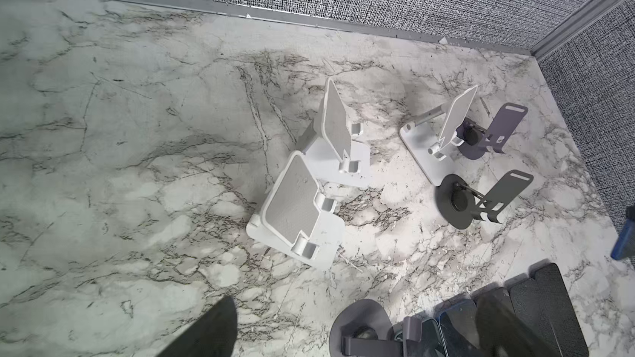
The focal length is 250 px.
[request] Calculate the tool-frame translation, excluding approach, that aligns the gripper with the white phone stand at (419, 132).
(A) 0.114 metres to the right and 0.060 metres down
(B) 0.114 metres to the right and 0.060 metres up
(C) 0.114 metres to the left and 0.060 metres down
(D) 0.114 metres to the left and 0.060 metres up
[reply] (A) 0.114 metres to the right and 0.060 metres down
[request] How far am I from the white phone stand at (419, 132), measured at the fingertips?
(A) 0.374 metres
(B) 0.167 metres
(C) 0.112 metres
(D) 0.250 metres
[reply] (A) 0.374 metres
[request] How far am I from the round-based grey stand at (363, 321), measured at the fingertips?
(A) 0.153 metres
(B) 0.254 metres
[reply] (B) 0.254 metres
